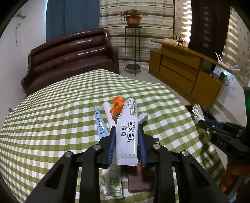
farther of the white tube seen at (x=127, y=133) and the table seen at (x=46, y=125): table
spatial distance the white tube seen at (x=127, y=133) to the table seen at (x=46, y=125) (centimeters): 23.1
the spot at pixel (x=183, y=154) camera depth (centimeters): 6.2
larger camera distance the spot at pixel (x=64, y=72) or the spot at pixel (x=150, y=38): spot at pixel (x=150, y=38)
